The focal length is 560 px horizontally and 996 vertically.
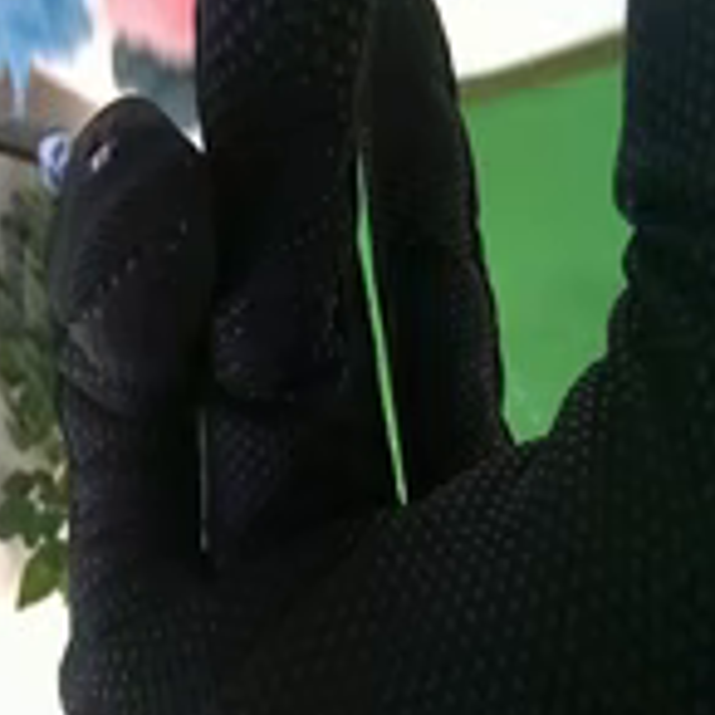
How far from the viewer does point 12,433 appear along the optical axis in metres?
2.45

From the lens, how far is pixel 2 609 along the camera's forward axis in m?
2.39

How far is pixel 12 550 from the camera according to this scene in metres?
2.44

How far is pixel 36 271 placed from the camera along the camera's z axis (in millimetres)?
2436
